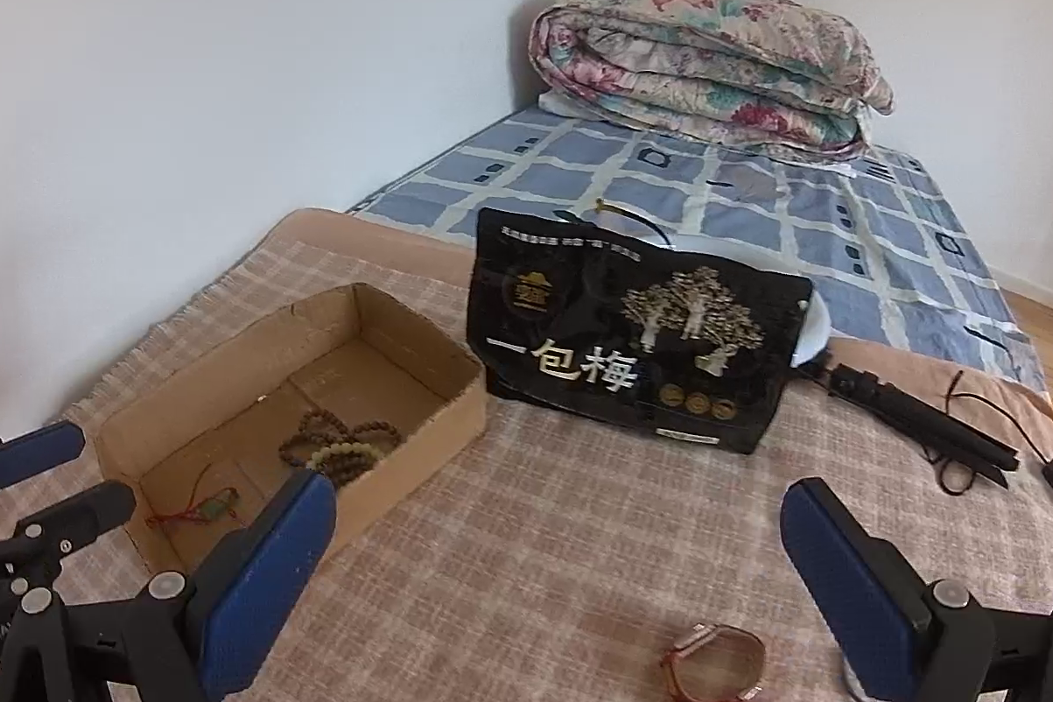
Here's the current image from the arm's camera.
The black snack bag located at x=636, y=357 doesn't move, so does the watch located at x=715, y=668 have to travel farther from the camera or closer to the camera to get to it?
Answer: farther
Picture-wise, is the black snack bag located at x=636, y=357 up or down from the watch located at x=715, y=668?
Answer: up
